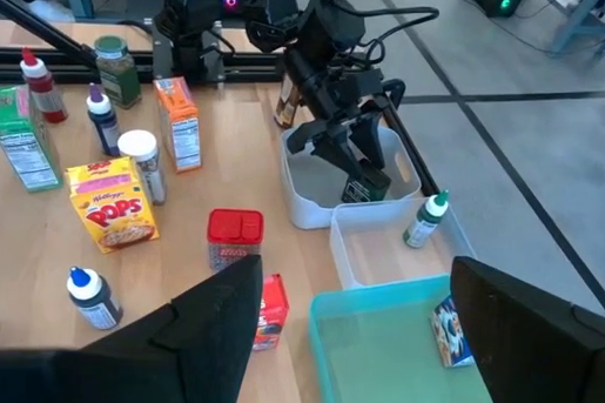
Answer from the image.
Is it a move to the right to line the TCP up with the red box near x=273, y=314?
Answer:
No.
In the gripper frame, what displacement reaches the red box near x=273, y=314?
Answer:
Left by 6.2 cm, down by 17.2 cm and forward by 21.6 cm.
